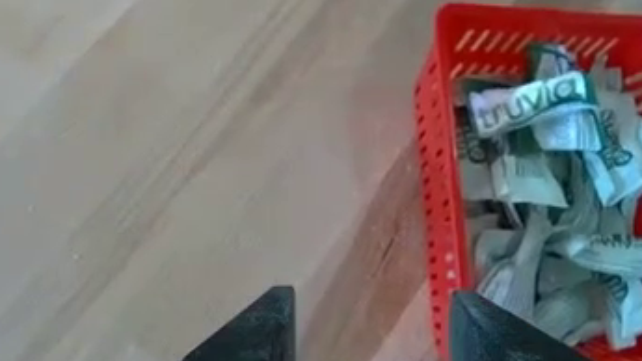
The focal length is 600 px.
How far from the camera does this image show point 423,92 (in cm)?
26.9

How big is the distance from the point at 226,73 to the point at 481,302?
199 mm

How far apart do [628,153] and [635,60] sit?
5.0 cm

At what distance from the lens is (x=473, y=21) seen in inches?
9.68

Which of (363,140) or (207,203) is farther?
(363,140)

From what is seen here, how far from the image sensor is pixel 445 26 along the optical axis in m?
0.242

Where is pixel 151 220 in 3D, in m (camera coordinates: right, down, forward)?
(-0.071, 0.017, 0.253)

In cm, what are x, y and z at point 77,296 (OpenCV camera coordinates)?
(-9.8, 4.7, 24.0)

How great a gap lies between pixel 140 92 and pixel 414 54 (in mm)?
129

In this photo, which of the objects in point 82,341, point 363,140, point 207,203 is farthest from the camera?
point 363,140

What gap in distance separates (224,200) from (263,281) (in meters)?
0.039

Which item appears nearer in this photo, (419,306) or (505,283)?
(505,283)

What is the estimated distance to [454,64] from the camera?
0.270m

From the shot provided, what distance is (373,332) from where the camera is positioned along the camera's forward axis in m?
0.264

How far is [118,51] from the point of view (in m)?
0.264

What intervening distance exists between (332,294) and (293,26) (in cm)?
12.5

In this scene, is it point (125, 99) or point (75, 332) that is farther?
point (125, 99)

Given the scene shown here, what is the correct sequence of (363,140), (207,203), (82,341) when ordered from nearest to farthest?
1. (82,341)
2. (207,203)
3. (363,140)

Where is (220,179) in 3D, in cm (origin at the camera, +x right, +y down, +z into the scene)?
(-4.3, 0.0, 26.2)

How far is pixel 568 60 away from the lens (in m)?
0.264

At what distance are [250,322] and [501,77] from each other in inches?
8.75

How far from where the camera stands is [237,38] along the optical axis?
0.277 metres

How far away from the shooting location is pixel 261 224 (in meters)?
0.263
